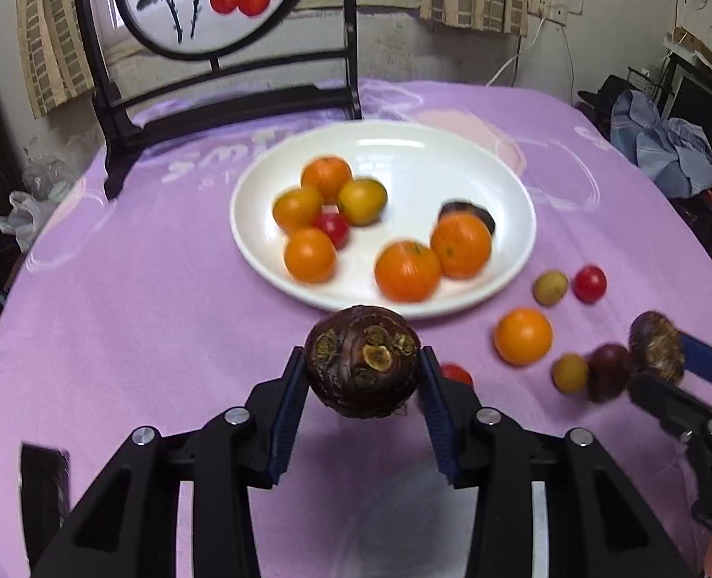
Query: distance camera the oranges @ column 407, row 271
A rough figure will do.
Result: 19 cm
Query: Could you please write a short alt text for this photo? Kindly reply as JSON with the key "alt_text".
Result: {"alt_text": "A robotic gripper above a table with a purple cloth, with assorted round produce on and around a white plate."}
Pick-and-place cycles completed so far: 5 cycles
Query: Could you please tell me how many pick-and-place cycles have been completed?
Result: 5 cycles
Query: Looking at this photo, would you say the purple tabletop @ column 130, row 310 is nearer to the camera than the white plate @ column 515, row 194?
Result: yep
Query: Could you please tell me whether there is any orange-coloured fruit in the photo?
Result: Yes, there is orange-coloured fruit in the photo.
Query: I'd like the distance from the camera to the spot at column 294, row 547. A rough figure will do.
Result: 13 cm
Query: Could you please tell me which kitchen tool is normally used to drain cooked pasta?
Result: A colander
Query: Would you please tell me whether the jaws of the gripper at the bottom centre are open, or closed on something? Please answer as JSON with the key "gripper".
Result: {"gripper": "closed on an object"}
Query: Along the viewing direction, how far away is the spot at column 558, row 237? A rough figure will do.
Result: 26 cm
